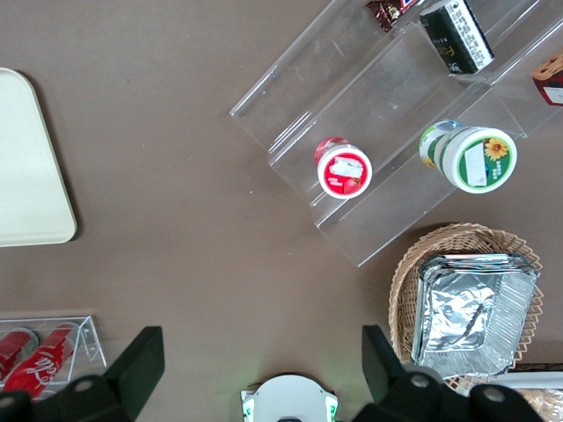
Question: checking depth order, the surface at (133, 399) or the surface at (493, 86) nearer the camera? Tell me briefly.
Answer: The nearer one is the surface at (133, 399).

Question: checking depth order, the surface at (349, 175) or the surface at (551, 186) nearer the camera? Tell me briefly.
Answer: The nearer one is the surface at (349, 175).

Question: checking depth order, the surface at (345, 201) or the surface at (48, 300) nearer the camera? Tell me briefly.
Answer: The nearer one is the surface at (345, 201).

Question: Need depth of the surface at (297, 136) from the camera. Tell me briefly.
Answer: Close to 43.7 centimetres.

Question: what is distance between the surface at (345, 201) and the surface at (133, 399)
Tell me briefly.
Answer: Estimated: 28.8 centimetres.

